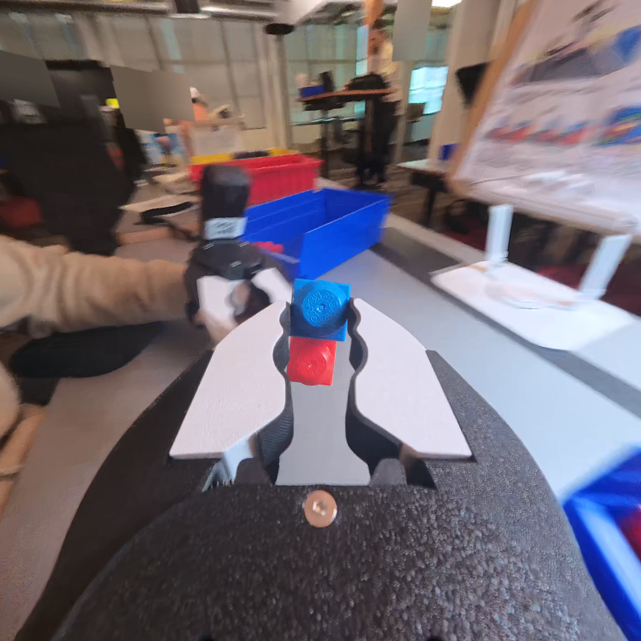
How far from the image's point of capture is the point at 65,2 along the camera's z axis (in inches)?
153.34

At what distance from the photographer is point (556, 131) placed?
318 mm

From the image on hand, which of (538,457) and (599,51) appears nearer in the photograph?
(538,457)

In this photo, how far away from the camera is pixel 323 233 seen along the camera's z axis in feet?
1.54

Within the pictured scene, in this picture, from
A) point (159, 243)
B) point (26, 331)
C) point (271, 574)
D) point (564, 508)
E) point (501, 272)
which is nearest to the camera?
point (271, 574)

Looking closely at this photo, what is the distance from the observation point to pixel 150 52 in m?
4.71

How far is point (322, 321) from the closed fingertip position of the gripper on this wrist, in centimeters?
2.0

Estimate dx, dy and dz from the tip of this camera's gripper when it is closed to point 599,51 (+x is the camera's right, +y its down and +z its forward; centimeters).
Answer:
(29.6, -27.7, 14.1)

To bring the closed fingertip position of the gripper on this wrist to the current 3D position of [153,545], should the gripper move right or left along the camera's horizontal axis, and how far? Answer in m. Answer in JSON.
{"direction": "left", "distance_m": 0.028}

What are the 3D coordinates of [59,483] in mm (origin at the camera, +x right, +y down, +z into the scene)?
(-239, 149, 246)

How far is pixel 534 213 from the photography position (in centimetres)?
34.0

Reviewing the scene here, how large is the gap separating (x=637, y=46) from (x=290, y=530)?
1.601 feet

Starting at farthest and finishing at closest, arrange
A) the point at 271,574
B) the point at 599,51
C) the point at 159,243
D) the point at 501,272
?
the point at 159,243
the point at 501,272
the point at 599,51
the point at 271,574

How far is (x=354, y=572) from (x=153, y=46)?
7.30 meters

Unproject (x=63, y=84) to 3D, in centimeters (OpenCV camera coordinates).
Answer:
(-385.6, -353.6, 403.2)

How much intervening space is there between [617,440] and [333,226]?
17.48 inches

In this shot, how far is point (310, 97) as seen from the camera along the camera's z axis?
10.234ft

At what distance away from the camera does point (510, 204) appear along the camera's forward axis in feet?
1.17

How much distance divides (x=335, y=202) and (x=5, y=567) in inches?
29.48

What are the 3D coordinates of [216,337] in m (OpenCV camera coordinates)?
(-0.091, 0.015, 0.234)

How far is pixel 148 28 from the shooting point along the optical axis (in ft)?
14.97

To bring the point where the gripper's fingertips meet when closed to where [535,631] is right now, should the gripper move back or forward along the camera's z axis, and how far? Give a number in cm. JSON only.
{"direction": "back", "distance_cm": 10.7}

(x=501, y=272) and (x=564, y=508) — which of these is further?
(x=501, y=272)

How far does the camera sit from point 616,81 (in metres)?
0.28

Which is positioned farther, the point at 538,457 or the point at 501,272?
the point at 501,272

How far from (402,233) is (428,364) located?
67.1 cm

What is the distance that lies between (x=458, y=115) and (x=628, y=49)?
5429 mm
